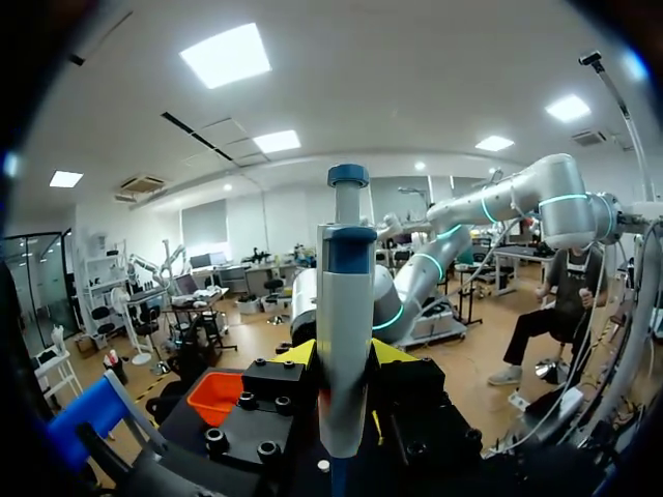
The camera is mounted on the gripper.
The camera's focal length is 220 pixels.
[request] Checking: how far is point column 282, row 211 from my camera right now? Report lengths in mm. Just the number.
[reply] 5003
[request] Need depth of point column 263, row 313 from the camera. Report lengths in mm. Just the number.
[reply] 3554
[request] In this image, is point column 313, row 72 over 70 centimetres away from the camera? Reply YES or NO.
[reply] YES.
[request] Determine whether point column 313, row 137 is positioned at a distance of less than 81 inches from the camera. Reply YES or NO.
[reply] NO.
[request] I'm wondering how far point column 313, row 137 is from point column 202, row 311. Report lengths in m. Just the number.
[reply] 2.606
